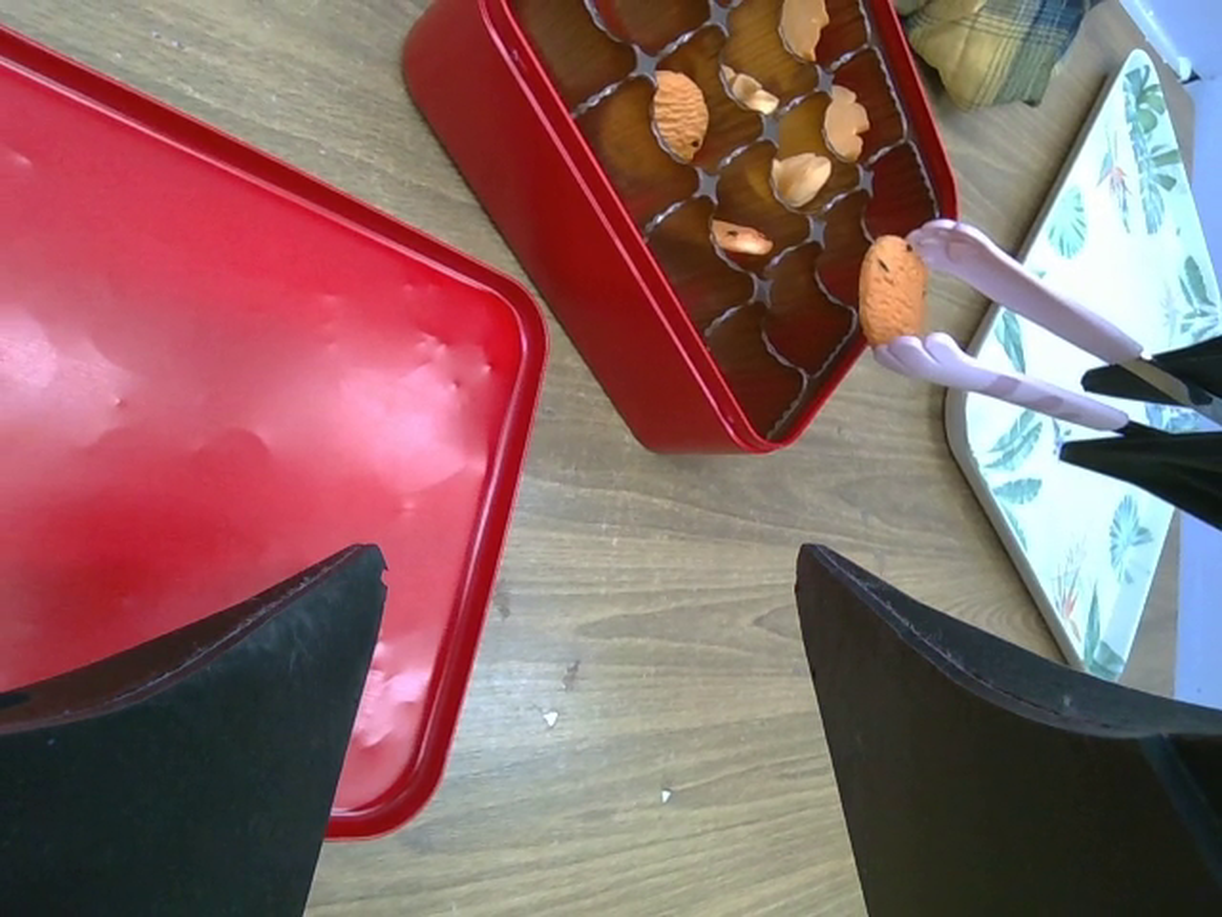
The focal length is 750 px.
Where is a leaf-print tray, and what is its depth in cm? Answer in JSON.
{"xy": [1117, 239], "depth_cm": 59.1}
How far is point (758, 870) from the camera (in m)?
0.343
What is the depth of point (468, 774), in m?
0.257
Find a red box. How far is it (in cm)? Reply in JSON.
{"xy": [680, 363], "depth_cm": 25.3}
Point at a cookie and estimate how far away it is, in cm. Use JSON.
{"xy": [892, 268], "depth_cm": 24.1}
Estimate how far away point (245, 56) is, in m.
0.216
